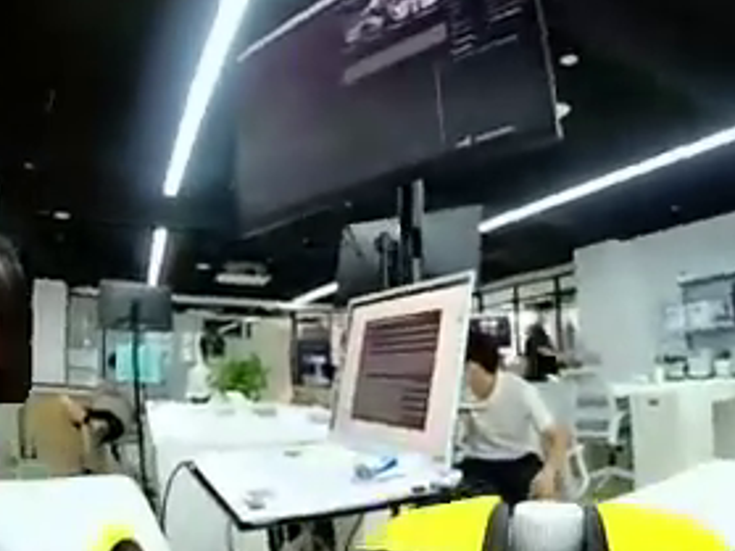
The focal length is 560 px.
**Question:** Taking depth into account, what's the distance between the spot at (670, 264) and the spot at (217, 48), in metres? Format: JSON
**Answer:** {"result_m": 4.74}

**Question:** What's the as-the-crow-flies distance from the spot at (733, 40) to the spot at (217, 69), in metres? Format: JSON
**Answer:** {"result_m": 2.98}

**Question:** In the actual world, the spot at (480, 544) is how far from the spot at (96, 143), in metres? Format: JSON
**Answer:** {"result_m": 4.66}

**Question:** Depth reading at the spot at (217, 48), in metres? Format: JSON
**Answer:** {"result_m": 2.63}

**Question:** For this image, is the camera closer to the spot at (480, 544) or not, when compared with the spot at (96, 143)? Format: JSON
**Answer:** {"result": true}

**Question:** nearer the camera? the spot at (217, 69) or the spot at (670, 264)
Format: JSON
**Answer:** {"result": "spot at (217, 69)"}

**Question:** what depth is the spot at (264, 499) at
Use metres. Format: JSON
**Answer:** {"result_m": 0.55}

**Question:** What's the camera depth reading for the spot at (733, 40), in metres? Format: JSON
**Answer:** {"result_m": 2.55}

